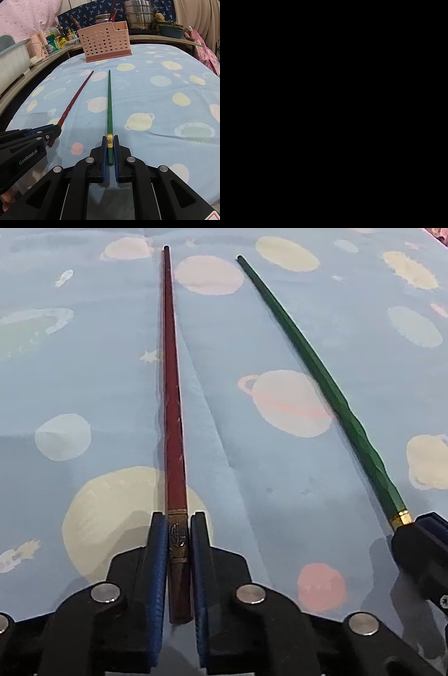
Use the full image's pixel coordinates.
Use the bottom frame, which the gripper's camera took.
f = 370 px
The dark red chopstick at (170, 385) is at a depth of 6 in.
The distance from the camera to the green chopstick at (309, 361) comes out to 7 in.
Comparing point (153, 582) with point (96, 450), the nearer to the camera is point (153, 582).
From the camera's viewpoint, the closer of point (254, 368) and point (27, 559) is point (27, 559).
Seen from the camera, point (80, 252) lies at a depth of 9 in.
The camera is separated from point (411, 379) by 8 in.
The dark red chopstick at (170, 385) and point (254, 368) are 2 in apart.
